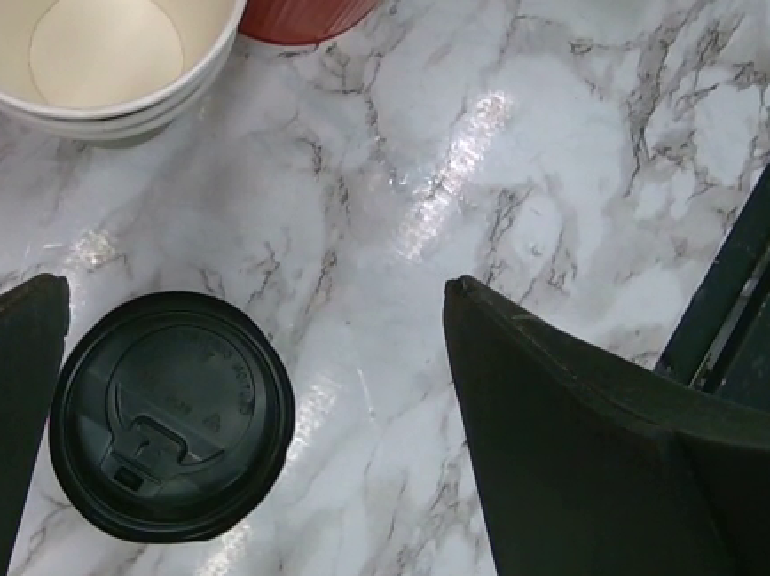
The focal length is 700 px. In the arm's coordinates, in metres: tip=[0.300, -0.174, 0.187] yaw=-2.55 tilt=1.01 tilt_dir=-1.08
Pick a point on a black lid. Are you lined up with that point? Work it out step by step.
Black lid: at (174, 403)
Spot straight below the gripper: (218, 295)
Gap right in the image ~ -0.017 m
Gap up in the image ~ -0.043 m
Image right, in the arm's axes = (cos(yaw), sin(yaw)) = (cos(-2.55), sin(-2.55)) = (-0.830, -0.558)
Image up, in the arm's axes = (-sin(yaw), cos(yaw)) = (0.558, -0.830)
Move = gap right * image right + gap up * image up = -0.017 * (-0.830, -0.558) + (-0.043) * (0.558, -0.830) = (-0.010, 0.045) m
Goal = tip + move = (0.300, -0.174) + (-0.010, 0.045) = (0.290, -0.129) m
Distance to move = sqrt((-0.010)**2 + 0.045**2) = 0.046 m
Lined up (within 0.02 m)? 0.046 >= 0.02, so no
